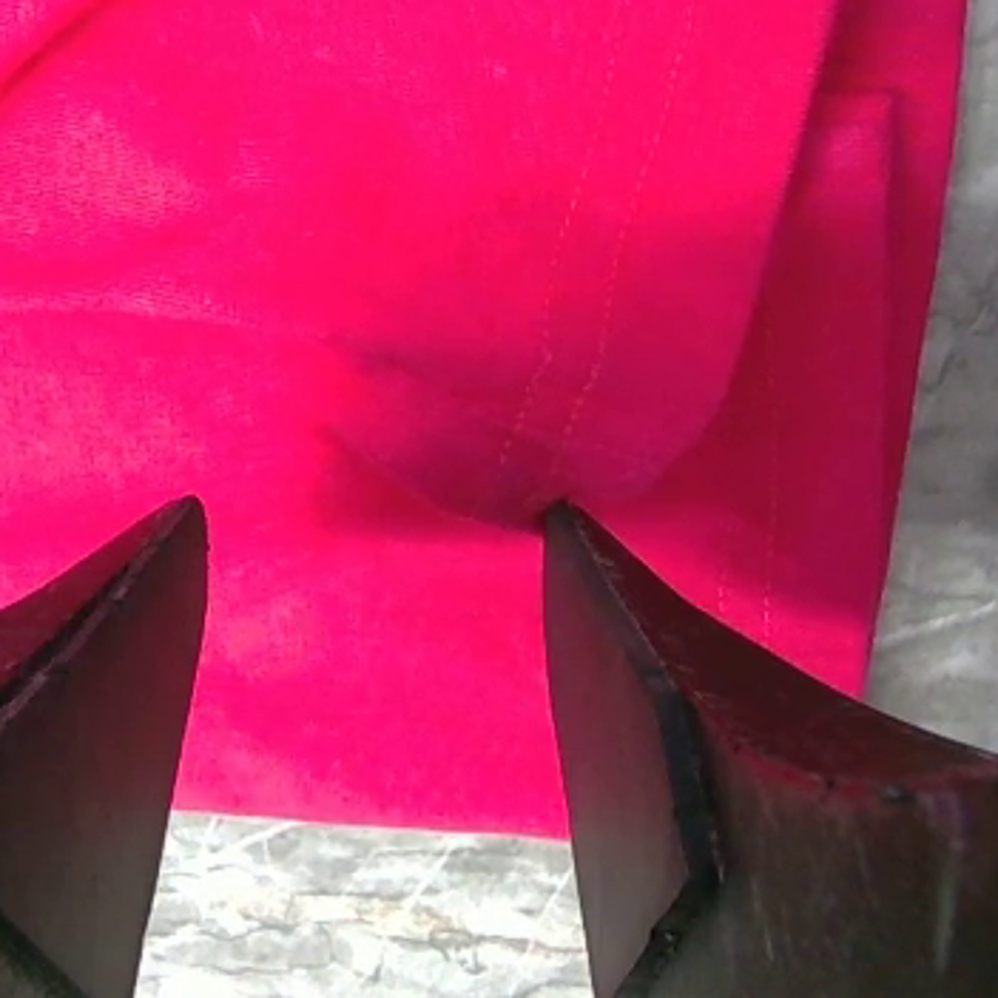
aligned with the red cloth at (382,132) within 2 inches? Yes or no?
Yes.
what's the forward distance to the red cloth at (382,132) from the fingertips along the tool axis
Around 4.2 centimeters.
